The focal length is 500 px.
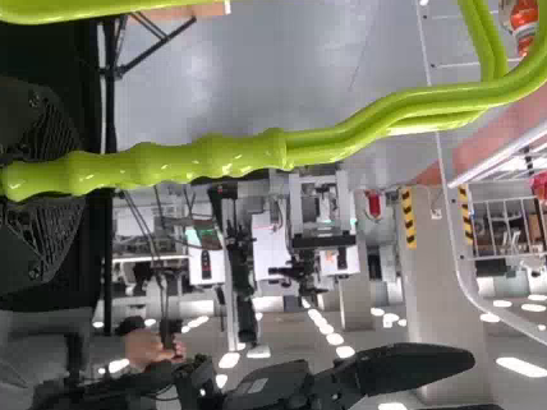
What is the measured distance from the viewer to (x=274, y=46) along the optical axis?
2.31 metres

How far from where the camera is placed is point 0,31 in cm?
113.8

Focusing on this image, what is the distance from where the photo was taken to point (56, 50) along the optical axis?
1.22 meters

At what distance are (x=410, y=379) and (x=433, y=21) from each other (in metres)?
0.58

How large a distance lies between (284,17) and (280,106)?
1105mm

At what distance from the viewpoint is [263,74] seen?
2624 mm

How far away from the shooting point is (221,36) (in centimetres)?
217.0

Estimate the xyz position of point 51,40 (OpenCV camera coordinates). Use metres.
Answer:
(-0.550, -0.410, 1.203)

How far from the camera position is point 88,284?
1.23 m

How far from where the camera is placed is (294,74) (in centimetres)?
265.2

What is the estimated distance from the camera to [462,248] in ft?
2.21

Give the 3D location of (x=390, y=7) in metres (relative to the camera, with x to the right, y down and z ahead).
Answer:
(0.472, -0.802, 2.012)

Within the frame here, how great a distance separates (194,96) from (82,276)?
1840 millimetres

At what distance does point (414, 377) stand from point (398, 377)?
0.01 metres

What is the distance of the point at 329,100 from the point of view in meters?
3.09

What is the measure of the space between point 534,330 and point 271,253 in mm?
4480

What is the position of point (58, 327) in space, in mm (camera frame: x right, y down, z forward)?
(-502, 286, 1156)
